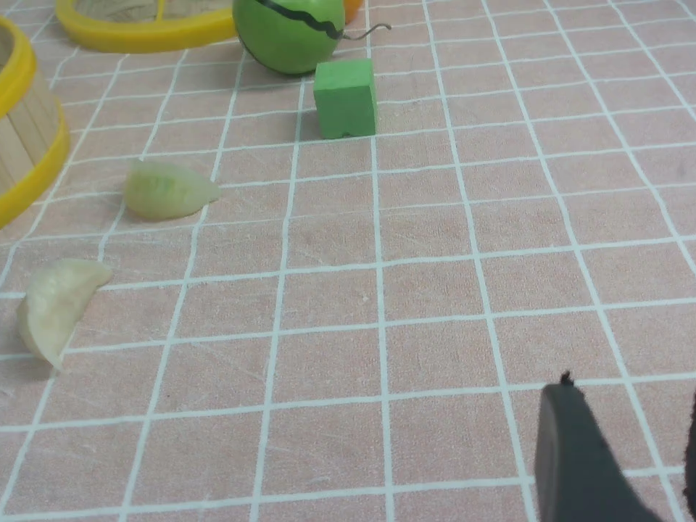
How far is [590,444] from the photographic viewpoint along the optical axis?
0.295ft

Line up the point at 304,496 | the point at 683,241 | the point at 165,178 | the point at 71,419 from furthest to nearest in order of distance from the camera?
the point at 165,178 > the point at 683,241 > the point at 71,419 > the point at 304,496

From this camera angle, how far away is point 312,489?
0.793ft

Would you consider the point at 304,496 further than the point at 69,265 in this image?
No

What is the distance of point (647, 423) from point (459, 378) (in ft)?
0.24

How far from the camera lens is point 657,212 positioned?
333 millimetres

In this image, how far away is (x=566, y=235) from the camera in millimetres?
328

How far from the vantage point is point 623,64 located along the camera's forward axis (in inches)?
17.65

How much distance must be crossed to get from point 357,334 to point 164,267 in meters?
0.11

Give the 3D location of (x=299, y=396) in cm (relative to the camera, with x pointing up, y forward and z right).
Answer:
(-5.7, 27.3, -2.0)

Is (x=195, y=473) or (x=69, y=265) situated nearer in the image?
(x=195, y=473)

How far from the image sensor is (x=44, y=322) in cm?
31.1

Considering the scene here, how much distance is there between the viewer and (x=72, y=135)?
45.7 centimetres

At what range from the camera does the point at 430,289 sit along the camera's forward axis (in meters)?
0.31

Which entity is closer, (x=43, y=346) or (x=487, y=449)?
(x=487, y=449)

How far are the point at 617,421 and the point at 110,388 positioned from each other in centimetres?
21.0

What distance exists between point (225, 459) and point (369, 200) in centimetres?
16.8

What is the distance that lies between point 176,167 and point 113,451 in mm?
173

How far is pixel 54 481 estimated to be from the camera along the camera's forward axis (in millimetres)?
258

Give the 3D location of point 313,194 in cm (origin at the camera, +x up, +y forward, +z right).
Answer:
(3.8, 37.8, -2.0)

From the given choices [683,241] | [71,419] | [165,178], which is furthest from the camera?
[165,178]

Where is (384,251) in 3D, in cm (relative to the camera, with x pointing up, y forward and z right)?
(0.5, 33.4, 1.9)
